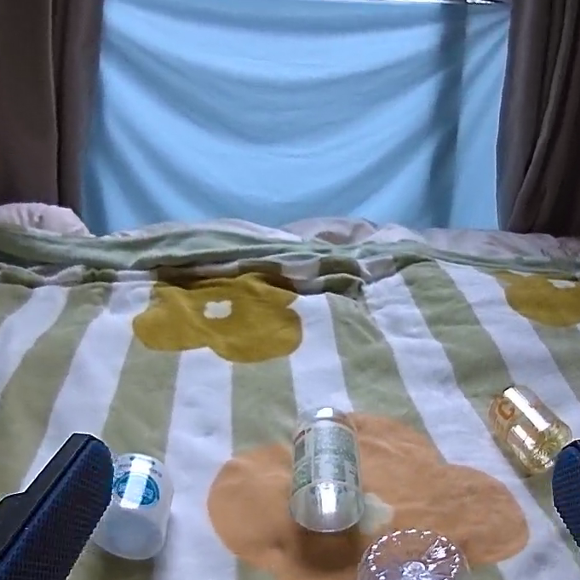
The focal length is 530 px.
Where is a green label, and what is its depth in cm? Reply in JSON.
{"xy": [326, 471], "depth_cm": 40.8}
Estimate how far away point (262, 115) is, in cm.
121.8
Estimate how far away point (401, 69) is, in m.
1.242
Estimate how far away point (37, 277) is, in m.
0.753
